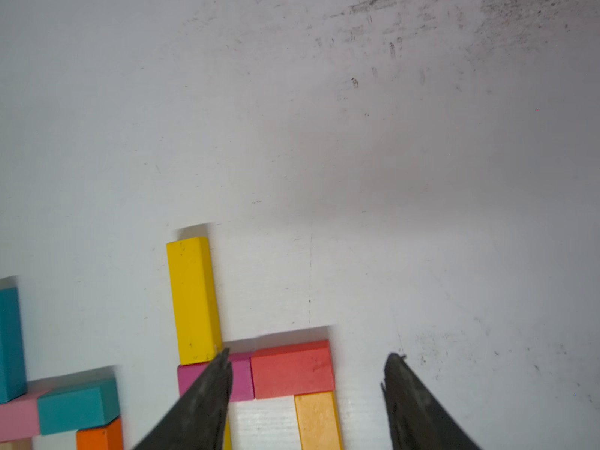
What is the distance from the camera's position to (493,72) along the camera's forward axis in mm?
207

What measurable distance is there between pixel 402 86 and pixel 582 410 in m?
0.26

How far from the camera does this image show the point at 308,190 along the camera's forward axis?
0.21 metres

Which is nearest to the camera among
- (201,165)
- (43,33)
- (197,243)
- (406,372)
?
(406,372)

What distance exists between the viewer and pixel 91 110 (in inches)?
9.53

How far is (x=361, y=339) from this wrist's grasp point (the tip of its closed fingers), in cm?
11.8

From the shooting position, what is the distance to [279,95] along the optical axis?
22.4cm

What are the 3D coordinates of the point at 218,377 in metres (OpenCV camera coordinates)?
(-0.027, 0.047, 0.084)

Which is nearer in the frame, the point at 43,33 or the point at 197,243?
the point at 197,243

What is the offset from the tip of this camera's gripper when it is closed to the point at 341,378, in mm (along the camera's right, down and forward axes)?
(28, 62, 104)

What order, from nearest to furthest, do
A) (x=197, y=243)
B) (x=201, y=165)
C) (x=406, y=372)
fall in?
(x=406, y=372), (x=197, y=243), (x=201, y=165)

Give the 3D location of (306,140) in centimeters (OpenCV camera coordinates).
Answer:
(0.5, -6.8, 21.8)

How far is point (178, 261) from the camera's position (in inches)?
8.01

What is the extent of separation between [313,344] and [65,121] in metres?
0.30

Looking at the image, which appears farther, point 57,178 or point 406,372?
point 57,178

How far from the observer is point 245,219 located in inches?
8.57

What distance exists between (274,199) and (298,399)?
14.6 cm

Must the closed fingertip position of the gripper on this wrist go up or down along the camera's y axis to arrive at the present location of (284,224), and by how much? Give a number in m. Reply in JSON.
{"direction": "up", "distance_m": 0.051}

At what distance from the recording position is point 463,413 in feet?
0.62

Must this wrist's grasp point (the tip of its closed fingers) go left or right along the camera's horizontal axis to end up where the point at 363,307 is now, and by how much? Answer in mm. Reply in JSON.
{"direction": "right", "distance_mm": 45}

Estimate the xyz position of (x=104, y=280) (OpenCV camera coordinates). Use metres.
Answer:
(-0.177, 0.046, 0.226)

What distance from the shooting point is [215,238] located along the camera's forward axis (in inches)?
8.60

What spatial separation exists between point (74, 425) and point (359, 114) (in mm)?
335

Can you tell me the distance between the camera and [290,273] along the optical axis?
20.9cm

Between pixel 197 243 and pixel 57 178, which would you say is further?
pixel 57 178

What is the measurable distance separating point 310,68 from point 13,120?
29.8cm

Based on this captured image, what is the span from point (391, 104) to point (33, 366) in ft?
1.26
